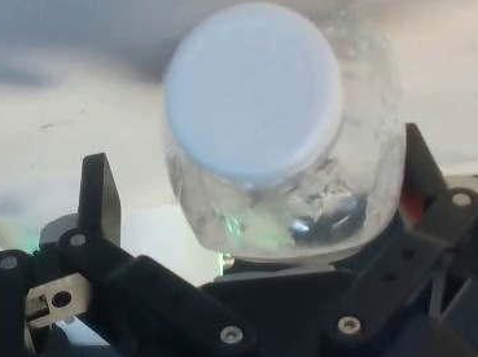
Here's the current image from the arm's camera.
viewer distance to the white cap at (253, 79) (meters) = 0.144
object width the white cap at (253, 79) (meters) = 0.032
